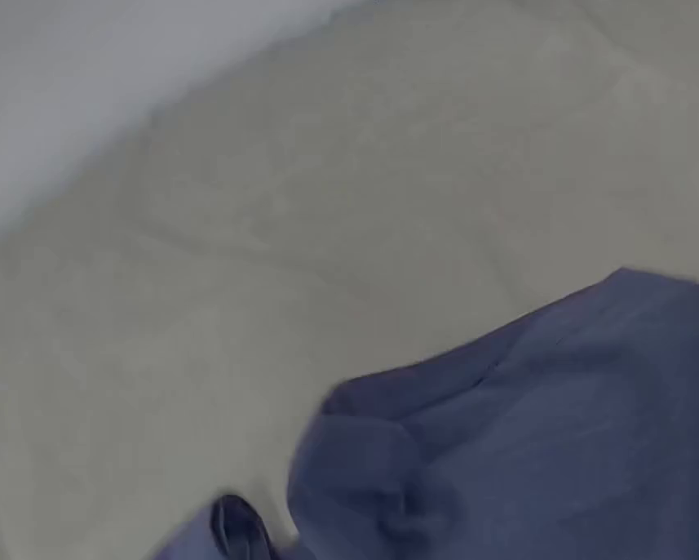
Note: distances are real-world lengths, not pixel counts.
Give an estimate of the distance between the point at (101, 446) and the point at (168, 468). 45 millimetres.
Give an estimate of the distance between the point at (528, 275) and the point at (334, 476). 127 millimetres.
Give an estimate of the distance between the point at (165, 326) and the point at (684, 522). 261 millimetres.
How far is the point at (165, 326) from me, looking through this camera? 239 millimetres.
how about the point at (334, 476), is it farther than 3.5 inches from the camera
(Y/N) Y.
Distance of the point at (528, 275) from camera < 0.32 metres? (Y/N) Y.
